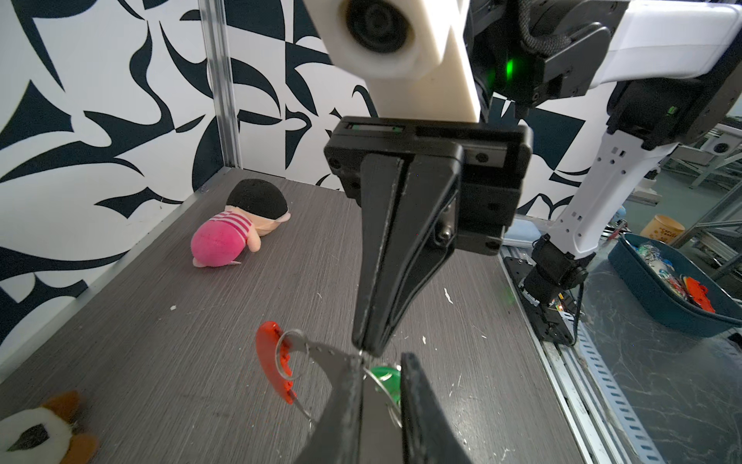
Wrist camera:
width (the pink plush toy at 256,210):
3.5 in
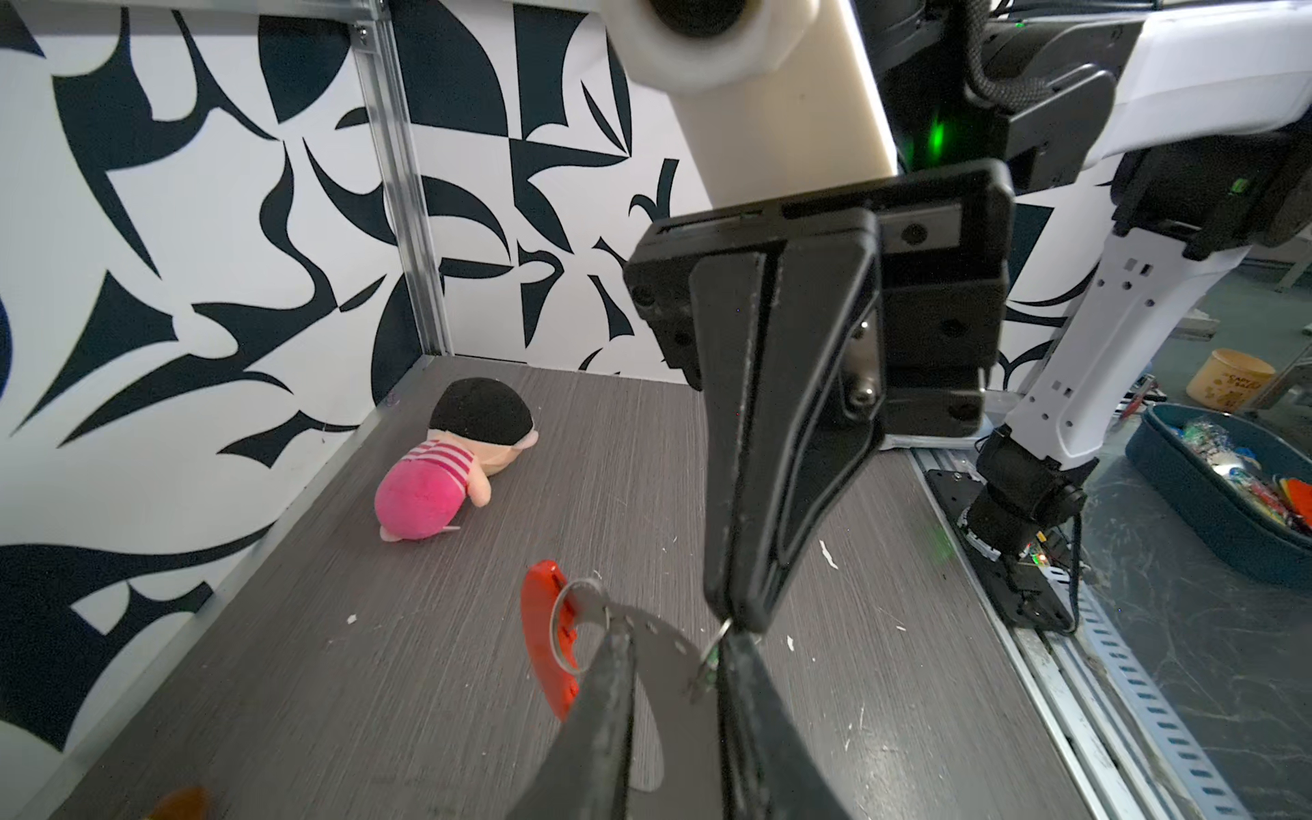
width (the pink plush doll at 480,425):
3.4 in
